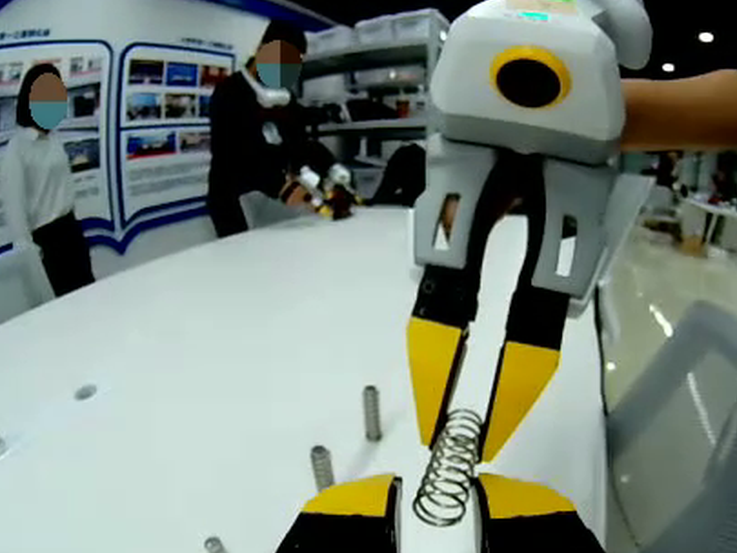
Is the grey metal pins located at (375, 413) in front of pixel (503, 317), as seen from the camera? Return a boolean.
true
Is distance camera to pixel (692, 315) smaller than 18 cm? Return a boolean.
false
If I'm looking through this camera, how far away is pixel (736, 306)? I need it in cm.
195.6 cm
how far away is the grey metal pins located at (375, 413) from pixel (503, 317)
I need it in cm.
34.8 cm
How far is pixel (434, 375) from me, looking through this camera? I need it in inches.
5.3 in
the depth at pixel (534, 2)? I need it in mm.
98 mm
